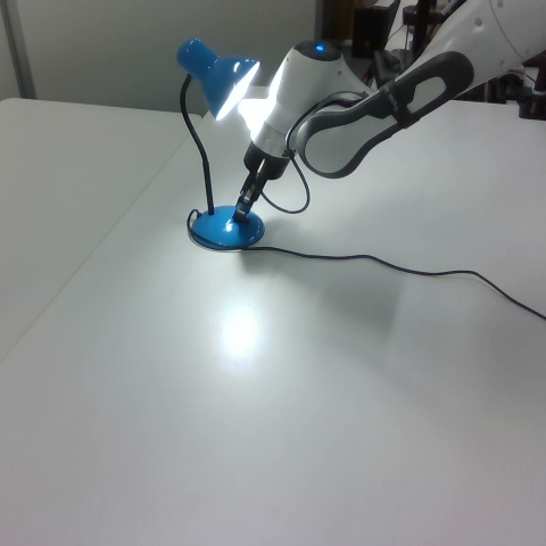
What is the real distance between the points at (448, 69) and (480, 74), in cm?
4.6
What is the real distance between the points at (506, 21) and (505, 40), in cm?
2.3
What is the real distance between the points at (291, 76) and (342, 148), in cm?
14.6
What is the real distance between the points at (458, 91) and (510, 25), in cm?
9.4
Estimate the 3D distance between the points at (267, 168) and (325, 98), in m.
0.154
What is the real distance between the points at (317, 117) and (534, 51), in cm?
28.1
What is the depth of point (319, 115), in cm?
99.2
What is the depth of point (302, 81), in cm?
102.5
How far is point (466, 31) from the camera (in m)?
0.877
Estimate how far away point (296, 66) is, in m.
1.021
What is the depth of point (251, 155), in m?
1.153
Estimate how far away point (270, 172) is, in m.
1.155
